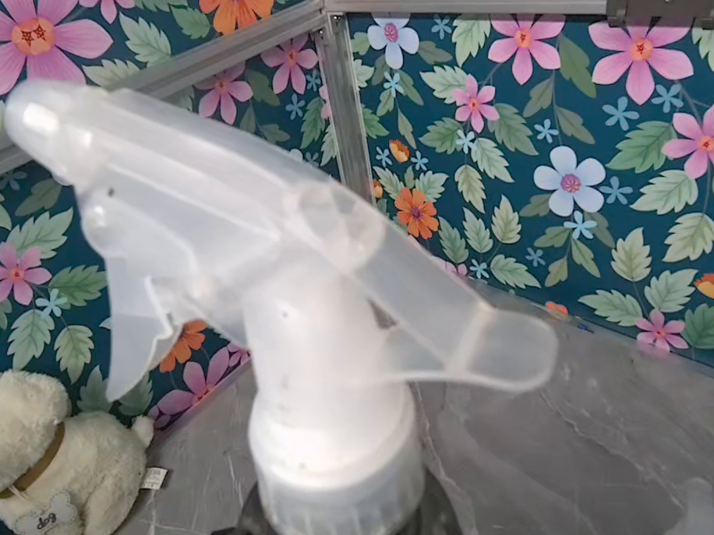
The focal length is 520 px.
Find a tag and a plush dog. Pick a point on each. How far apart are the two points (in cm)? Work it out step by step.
Tag: at (44, 521), depth ≈ 54.7 cm
Plush dog: at (33, 452), depth ≈ 53.4 cm
Difference across the image ≈ 7.2 cm
Depth difference = 54.7 − 53.4 = 1.3 cm
Distance = √(difference across the image² + depth difference²) = √(7.2² + 1.3²) = 7.3 cm
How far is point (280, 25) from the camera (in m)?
0.69
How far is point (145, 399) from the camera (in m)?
0.71
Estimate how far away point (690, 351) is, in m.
0.63
